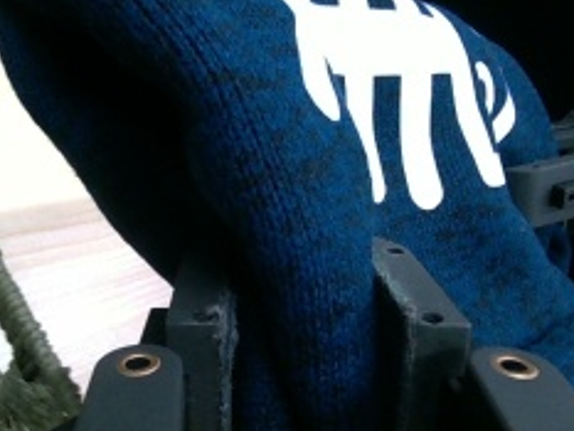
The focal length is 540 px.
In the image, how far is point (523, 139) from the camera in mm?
221

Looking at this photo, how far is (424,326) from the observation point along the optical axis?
0.074 metres

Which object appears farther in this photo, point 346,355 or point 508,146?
point 508,146

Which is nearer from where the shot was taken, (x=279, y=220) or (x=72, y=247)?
(x=279, y=220)

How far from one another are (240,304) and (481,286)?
0.106 meters

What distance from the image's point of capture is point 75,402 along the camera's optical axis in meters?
0.159

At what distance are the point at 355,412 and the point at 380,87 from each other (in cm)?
9.1

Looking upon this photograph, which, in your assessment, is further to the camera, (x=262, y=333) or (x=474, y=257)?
(x=474, y=257)

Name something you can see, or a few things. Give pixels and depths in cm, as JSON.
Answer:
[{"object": "knit", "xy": [316, 257], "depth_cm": 8.2}]

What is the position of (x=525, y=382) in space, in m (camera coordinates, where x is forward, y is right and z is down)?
(0.068, 0.030, 0.021)

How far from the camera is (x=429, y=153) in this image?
0.165 metres

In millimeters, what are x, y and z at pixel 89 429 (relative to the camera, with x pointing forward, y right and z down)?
(56, -22, 23)

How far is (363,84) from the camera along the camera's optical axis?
13.7 centimetres

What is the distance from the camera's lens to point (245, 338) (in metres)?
0.088

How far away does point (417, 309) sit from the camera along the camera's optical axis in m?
0.078

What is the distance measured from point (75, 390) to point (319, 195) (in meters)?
0.120

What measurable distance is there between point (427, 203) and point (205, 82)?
0.101 meters

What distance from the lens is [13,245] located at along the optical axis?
1.037 feet
